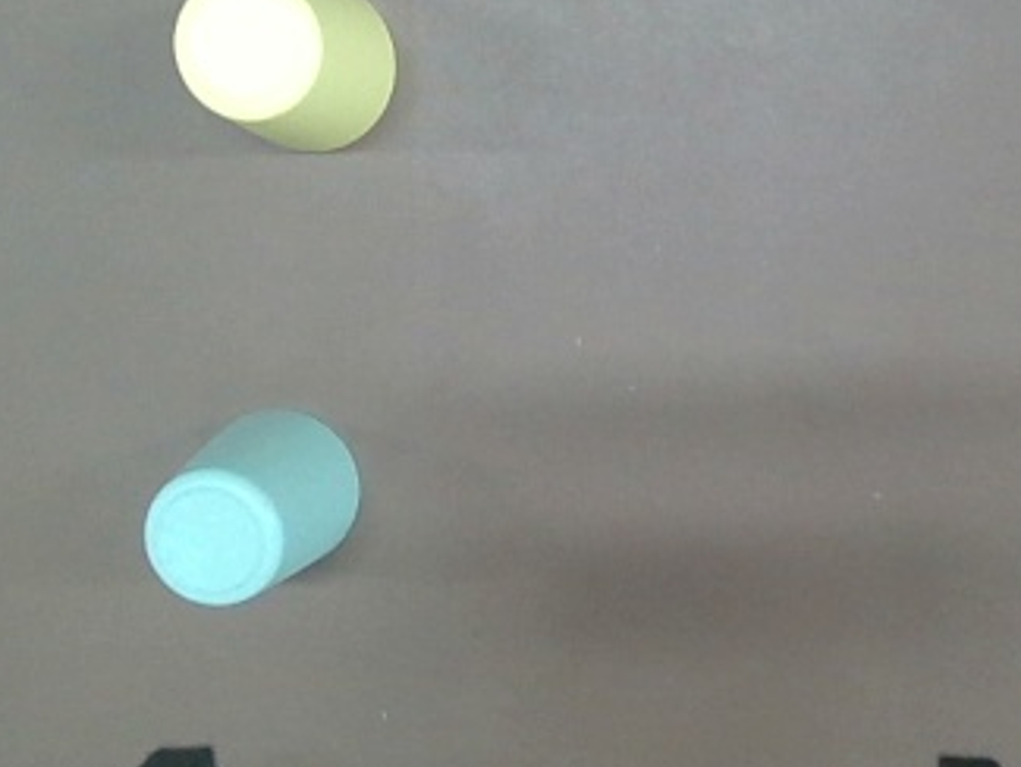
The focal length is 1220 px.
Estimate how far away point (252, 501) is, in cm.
48.1
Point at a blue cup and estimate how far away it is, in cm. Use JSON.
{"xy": [262, 501], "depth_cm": 48.2}
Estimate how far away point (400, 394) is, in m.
0.561
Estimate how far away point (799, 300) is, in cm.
55.3
